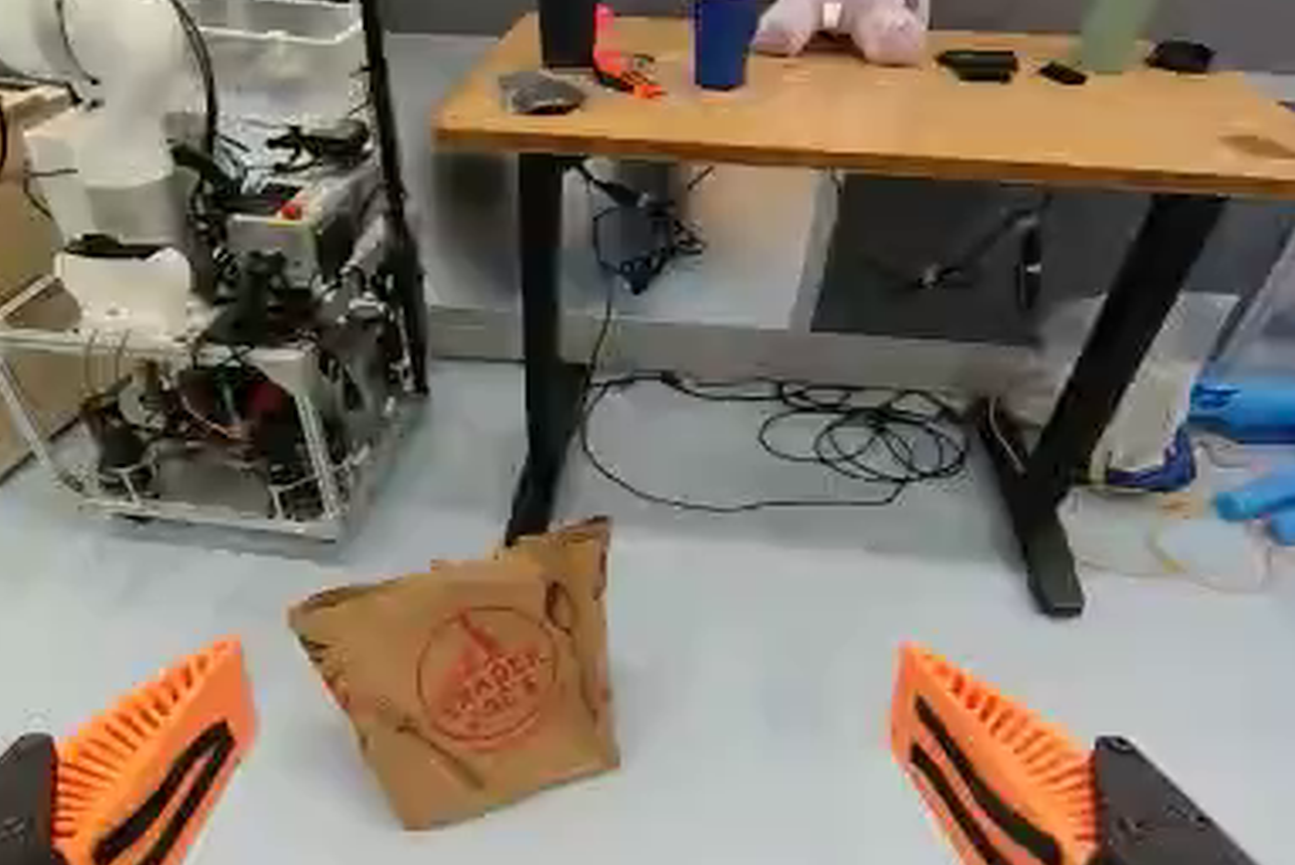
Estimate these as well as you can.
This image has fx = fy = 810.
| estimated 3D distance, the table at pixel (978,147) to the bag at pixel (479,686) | 82.4 cm |
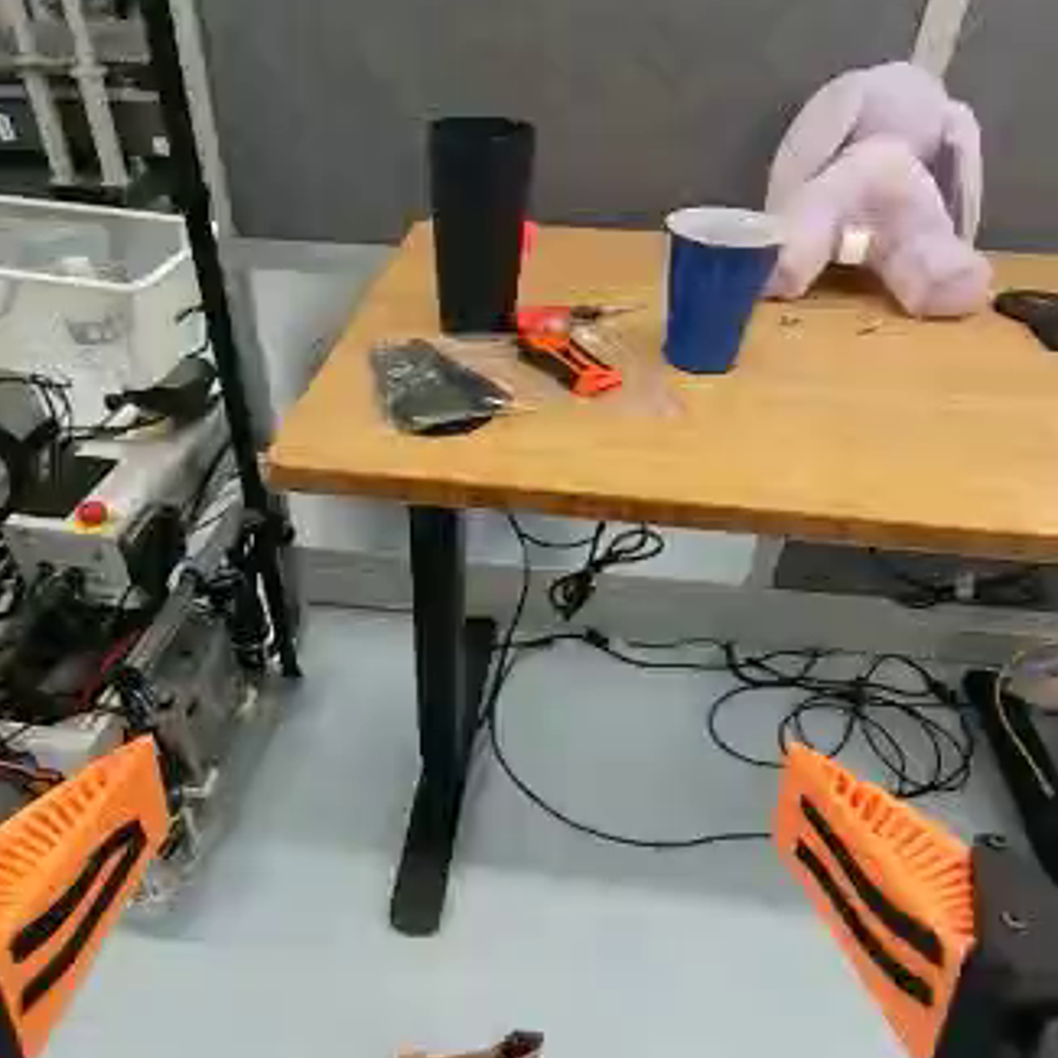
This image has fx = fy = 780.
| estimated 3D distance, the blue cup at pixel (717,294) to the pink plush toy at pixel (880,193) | 25.7 cm |
